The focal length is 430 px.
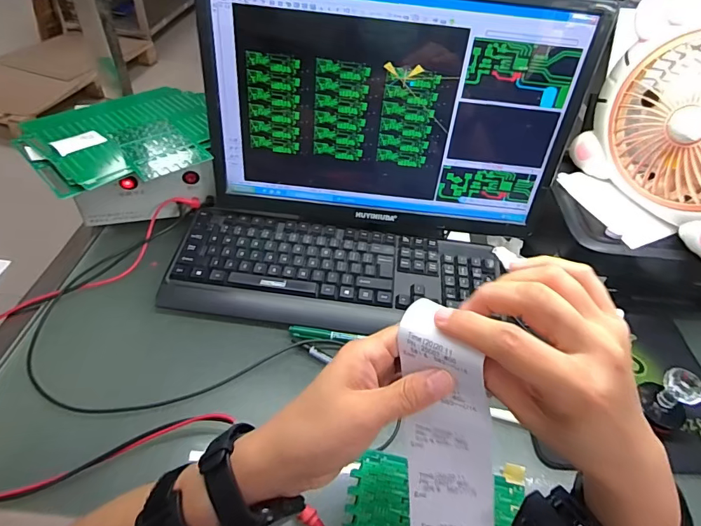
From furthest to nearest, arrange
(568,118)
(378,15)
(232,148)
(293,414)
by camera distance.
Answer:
(232,148) → (568,118) → (378,15) → (293,414)

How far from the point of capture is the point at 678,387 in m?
0.45

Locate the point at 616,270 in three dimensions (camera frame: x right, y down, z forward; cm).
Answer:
(36.4, 0.9, 57.6)

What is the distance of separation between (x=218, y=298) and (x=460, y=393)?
0.35 meters

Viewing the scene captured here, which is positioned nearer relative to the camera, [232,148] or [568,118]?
[568,118]

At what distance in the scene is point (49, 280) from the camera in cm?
57.1

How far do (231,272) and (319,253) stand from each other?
11.8cm

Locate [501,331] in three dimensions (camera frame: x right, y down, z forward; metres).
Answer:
(0.076, 0.034, 0.215)

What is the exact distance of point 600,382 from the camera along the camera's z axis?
0.20 metres

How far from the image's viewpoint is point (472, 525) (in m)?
0.30

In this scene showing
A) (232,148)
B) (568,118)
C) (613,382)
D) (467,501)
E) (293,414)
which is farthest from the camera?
(232,148)

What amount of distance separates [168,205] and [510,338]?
548mm

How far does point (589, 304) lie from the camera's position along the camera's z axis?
0.750 ft

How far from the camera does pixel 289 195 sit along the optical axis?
58.0 centimetres

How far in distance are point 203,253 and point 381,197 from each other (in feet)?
0.82

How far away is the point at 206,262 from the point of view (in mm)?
563

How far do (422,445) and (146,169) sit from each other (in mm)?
441

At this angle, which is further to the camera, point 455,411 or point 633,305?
point 633,305

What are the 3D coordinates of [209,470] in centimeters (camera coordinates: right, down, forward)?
(-8.4, 12.3, 26.5)

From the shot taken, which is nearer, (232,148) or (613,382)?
(613,382)

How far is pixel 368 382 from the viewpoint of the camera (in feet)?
0.86

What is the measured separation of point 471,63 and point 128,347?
1.708 feet

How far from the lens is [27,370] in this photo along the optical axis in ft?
1.59
